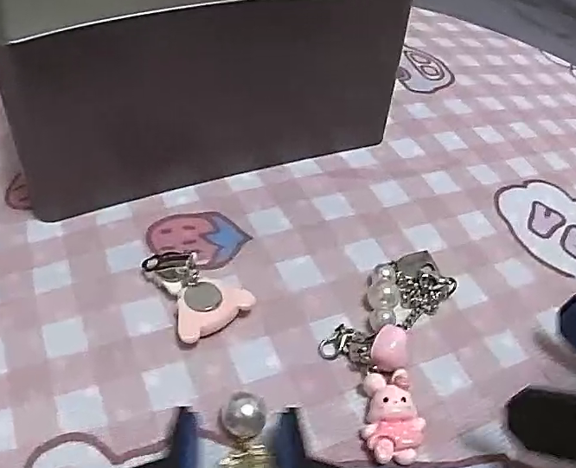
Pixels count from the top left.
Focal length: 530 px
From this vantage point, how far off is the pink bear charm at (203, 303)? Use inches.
Close to 5.7 inches.
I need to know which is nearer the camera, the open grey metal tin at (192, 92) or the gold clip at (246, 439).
The gold clip is in front.
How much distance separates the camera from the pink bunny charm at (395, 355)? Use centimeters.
13.5 centimeters, roughly.
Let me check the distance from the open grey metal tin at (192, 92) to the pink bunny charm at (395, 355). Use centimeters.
Around 9.8 centimeters, point to point.
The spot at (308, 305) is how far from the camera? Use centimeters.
It's 15.2 centimeters away.
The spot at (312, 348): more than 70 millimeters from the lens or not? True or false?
True
